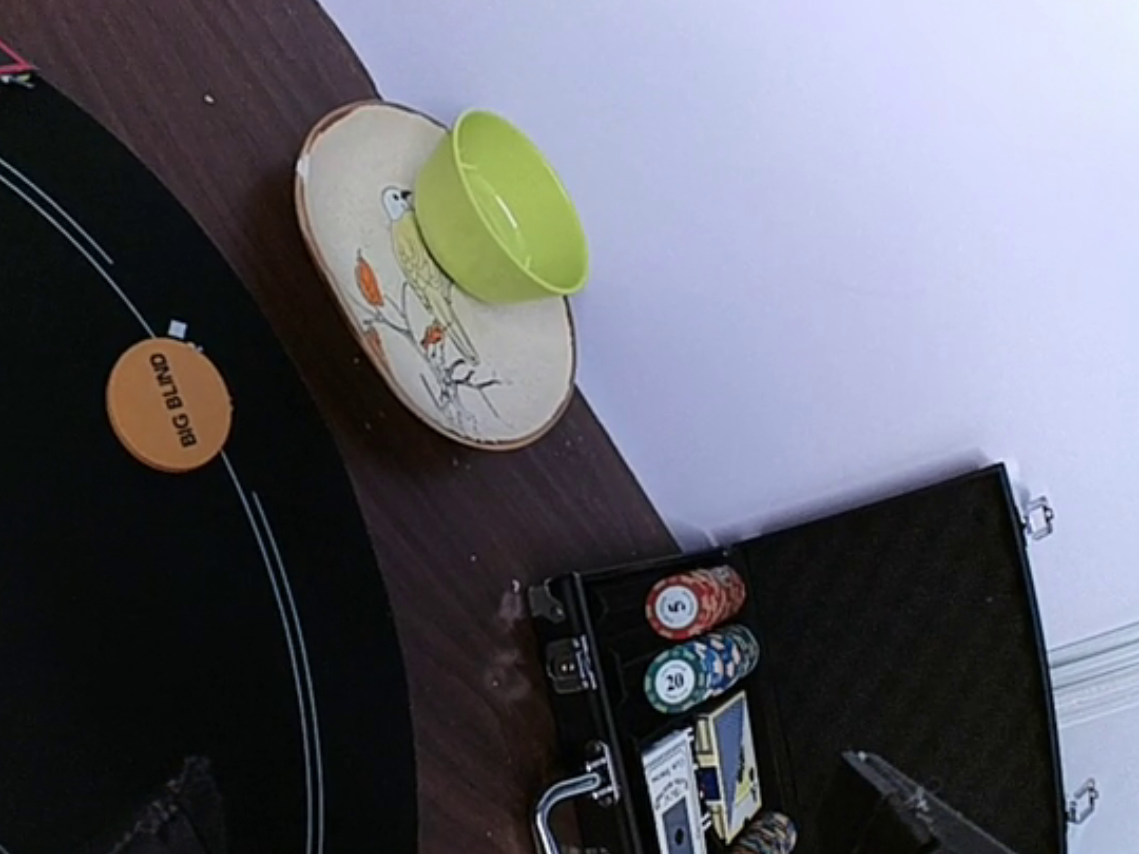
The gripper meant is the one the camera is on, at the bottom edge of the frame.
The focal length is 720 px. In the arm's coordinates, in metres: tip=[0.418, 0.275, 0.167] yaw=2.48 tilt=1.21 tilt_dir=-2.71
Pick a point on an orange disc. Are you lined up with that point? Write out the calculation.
Orange disc: at (167, 403)
Spot straight below the gripper: (142, 793)
Error right in the image ≈ -0.020 m (measured in the arm's xy plane; from this camera angle, the point appears right of the landing spot)
Error up in the image ≈ 0.128 m
Image right, in the arm's axes = (cos(yaw), sin(yaw)) = (cos(2.48), sin(2.48)) = (-0.789, 0.614)
Image up, in the arm's axes = (-sin(yaw), cos(yaw)) = (-0.614, -0.789)
Move = error right × image right + error up × image up = -0.020 × (-0.789, 0.614) + 0.128 × (-0.614, -0.789) = (-0.063, -0.113) m
New position = tip + move = (0.418, 0.275) + (-0.063, -0.113) = (0.355, 0.162) m
Distance to move = √((-0.063)² + (-0.113)²) = 0.129 m
Lined up (within 0.02 m)? 0.129 ≥ 0.02, so no
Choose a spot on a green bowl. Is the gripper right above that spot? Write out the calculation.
Green bowl: at (462, 216)
Spot straight below the gripper: (142, 793)
Error right in the image ≈ 0.067 m
Error up in the image ≈ 0.255 m
Image right, in the arm's axes = (cos(yaw), sin(yaw)) = (cos(2.48), sin(2.48)) = (-0.789, 0.614)
Image up, in the arm's axes = (-sin(yaw), cos(yaw)) = (-0.614, -0.789)
Move = error right × image right + error up × image up = 0.067 × (-0.789, 0.614) + 0.255 × (-0.614, -0.789) = (-0.209, -0.160) m
New position = tip + move = (0.418, 0.275) + (-0.209, -0.160) = (0.209, 0.115) m
Distance to move = √((-0.209)² + (-0.160)²) = 0.263 m
Lined up (within 0.02 m)? 0.263 ≥ 0.02, so no
